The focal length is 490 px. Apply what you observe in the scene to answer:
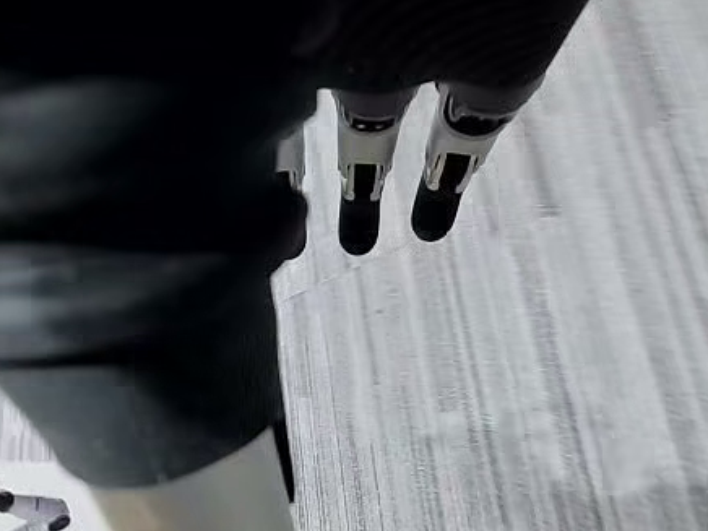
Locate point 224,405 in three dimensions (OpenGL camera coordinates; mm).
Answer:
(-17, -18, -63)

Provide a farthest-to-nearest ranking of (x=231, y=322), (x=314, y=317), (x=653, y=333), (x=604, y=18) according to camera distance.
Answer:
(x=314, y=317)
(x=604, y=18)
(x=653, y=333)
(x=231, y=322)

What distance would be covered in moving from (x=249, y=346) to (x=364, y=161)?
0.104 m

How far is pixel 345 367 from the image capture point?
2.325 ft

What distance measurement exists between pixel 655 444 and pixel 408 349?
288 mm

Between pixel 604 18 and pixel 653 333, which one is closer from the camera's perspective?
pixel 653 333

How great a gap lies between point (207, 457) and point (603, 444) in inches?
20.53

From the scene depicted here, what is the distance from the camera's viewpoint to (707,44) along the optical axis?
1.770 ft

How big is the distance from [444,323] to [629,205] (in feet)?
0.769

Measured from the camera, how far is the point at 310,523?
0.672 metres

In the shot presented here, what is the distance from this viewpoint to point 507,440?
539 mm

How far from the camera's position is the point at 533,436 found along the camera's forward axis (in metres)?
0.523

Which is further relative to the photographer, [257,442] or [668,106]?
[668,106]

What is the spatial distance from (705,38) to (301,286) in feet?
1.888

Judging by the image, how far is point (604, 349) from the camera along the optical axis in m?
0.511

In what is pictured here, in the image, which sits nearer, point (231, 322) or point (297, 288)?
point (231, 322)

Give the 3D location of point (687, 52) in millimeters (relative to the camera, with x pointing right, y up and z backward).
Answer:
(339, 214, -549)

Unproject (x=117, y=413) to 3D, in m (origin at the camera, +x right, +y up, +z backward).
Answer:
(-0.029, -0.018, -0.057)

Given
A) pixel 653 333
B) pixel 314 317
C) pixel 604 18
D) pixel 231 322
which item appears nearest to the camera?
pixel 231 322

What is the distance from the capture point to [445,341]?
61.7cm

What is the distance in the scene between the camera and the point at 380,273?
714mm

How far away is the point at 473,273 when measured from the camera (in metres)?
0.622
